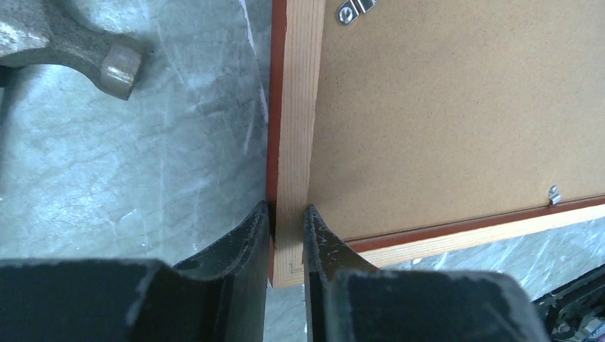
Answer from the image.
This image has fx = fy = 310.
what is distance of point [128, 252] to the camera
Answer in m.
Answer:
0.139
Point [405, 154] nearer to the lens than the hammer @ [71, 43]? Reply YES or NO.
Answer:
NO.
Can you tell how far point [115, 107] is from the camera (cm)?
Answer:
11.4
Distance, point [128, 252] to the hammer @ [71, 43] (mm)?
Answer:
90
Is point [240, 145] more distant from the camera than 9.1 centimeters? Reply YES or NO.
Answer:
YES.
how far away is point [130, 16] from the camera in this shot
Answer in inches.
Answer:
4.1
